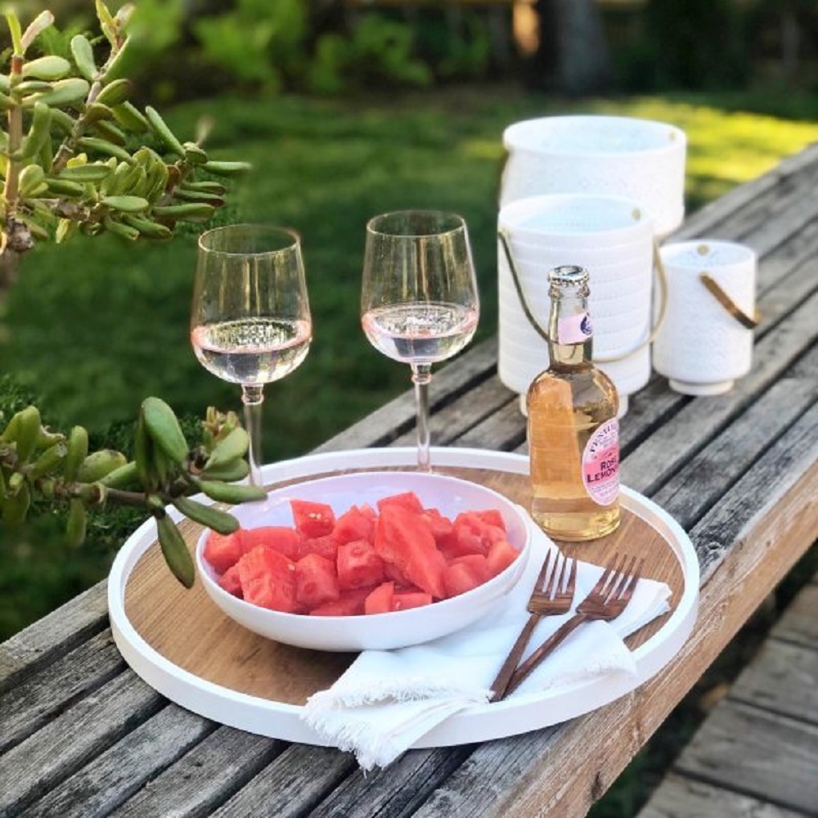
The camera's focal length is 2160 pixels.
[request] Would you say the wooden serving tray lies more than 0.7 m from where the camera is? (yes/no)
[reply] yes
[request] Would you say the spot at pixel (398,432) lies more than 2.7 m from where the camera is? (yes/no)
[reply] no
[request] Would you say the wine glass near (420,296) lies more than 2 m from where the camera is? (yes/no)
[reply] no
